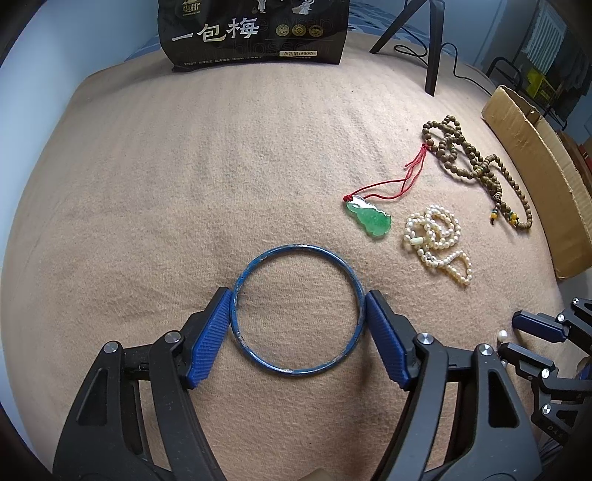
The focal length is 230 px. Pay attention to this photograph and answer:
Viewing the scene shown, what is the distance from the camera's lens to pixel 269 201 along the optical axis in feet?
0.447

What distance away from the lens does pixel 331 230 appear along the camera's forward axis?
130 millimetres

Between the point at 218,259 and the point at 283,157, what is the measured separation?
81 mm

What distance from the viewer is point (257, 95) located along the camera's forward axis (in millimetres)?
186

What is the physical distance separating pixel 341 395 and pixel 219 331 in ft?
0.227

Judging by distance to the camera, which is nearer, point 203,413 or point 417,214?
point 203,413

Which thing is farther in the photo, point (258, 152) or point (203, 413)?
point (258, 152)

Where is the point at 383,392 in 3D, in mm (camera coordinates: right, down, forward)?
(46, 85, 93)

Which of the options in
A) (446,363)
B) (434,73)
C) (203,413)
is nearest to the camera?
(446,363)

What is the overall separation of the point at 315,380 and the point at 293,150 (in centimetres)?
14.5

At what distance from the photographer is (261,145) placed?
0.156m

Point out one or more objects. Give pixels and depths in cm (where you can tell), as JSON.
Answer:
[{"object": "pearl necklace", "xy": [438, 242]}, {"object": "cardboard box", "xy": [544, 178]}, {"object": "bangle", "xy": [296, 311]}, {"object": "jade pendant", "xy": [370, 219], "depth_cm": 13.4}]

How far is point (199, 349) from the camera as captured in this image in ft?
0.228

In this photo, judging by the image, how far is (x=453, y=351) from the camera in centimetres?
6.5

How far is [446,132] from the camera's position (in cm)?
17.5

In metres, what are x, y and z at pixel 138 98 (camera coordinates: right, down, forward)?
(-0.193, -0.165, 0.192)

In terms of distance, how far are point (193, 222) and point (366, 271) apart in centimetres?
10.5

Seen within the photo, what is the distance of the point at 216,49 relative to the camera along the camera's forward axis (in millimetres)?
201
